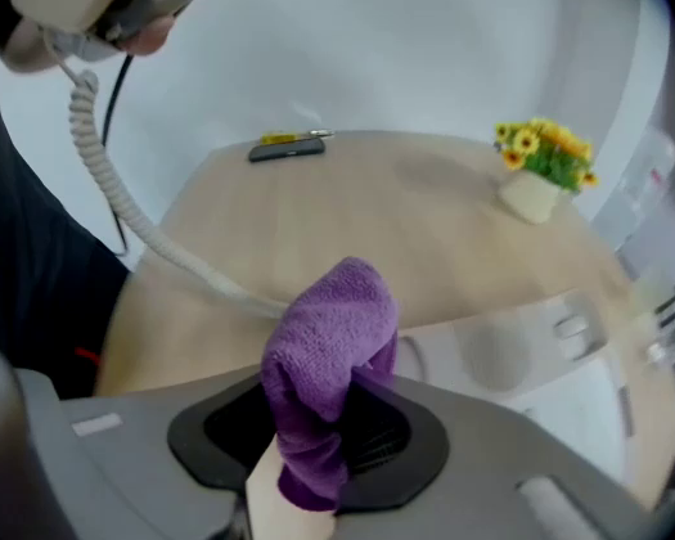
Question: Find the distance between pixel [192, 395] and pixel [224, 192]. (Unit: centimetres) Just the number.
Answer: 34.7

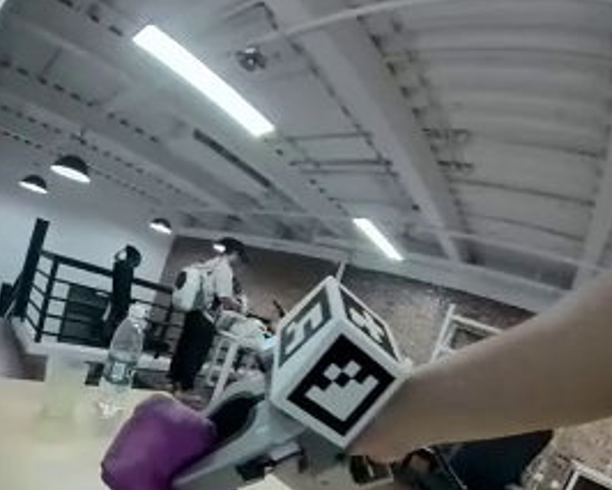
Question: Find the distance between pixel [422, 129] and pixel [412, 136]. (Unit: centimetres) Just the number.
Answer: 16.4

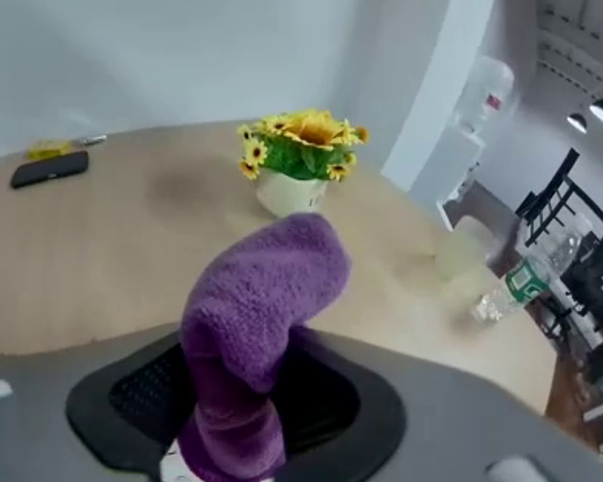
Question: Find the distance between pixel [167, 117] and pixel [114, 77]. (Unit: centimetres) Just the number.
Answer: 18.0

